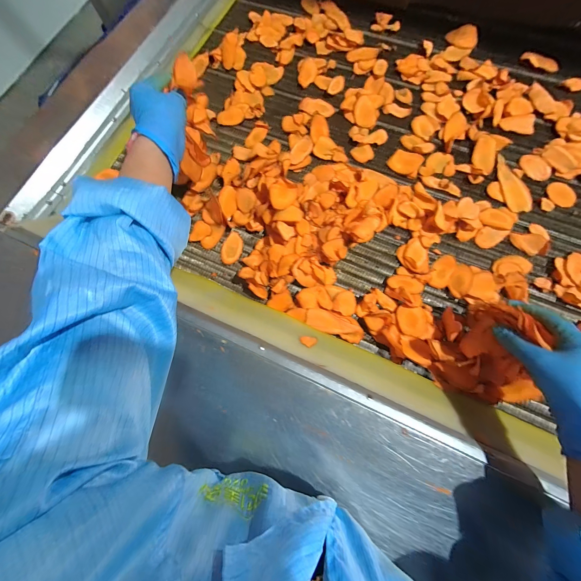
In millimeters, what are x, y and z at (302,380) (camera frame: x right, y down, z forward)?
(17, 123, 341)

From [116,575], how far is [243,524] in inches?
4.52

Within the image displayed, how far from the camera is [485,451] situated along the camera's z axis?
0.313 meters

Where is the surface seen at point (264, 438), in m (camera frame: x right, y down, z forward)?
(-0.034, 0.197, 0.332)

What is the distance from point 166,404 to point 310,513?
0.232 metres

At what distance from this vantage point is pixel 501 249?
0.424m

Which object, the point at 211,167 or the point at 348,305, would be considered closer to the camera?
the point at 348,305

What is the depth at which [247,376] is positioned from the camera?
352 millimetres

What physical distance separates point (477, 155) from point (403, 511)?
581 mm

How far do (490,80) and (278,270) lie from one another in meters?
0.595

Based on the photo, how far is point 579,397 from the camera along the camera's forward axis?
24.4 centimetres

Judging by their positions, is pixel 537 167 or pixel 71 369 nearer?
pixel 71 369

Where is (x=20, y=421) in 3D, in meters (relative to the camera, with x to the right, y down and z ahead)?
(-0.163, 0.079, 0.151)

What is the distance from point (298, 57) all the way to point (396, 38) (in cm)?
22.6

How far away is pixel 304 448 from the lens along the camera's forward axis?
1.065ft

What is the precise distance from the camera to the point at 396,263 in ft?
1.407

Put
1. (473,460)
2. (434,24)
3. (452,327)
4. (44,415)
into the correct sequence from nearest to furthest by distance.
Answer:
1. (44,415)
2. (473,460)
3. (452,327)
4. (434,24)

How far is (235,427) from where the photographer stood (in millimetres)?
339

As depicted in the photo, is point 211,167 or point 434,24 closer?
point 211,167

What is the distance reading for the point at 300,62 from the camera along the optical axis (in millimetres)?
544

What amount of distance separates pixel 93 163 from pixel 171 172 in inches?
12.34

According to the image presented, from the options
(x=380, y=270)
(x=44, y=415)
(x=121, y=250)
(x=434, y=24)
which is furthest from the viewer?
(x=434, y=24)

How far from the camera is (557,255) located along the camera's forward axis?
0.421m
